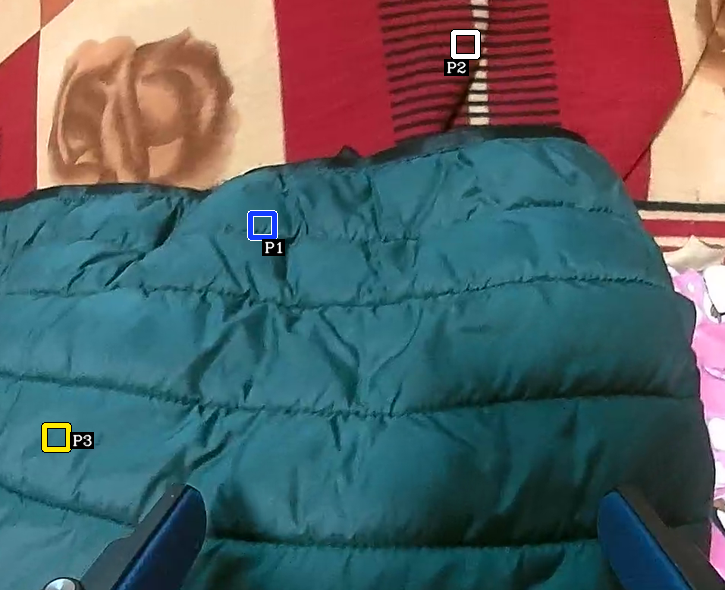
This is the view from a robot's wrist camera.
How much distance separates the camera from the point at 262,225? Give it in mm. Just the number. 200
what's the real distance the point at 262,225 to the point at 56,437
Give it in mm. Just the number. 121
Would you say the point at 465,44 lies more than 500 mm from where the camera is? no
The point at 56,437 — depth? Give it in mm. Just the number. 133
